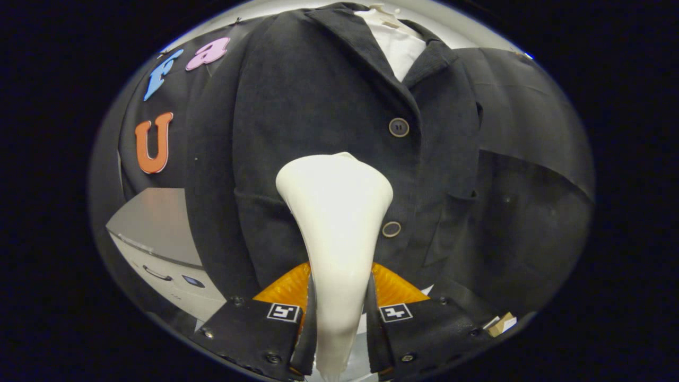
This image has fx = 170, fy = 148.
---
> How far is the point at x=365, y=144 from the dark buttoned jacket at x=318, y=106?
2.4 inches
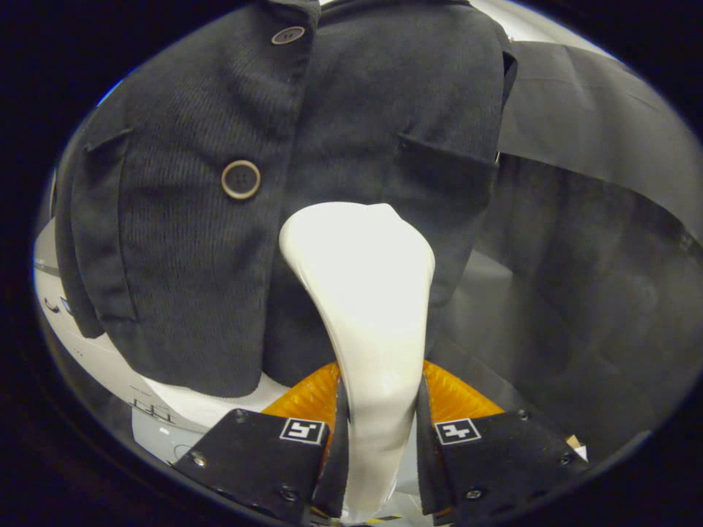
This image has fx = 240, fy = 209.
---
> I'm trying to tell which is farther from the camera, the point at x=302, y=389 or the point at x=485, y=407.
the point at x=302, y=389
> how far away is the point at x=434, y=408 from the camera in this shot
3.2 inches
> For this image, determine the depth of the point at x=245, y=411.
2.7 inches
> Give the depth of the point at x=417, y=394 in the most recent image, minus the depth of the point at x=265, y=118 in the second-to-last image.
-1.1 inches
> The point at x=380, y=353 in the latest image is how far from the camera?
4.1 inches
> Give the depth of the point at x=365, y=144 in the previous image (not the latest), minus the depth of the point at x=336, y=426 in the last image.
3.4 inches
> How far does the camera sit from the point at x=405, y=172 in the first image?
6.8 inches
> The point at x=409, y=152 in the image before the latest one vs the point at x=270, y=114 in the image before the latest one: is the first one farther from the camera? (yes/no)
yes
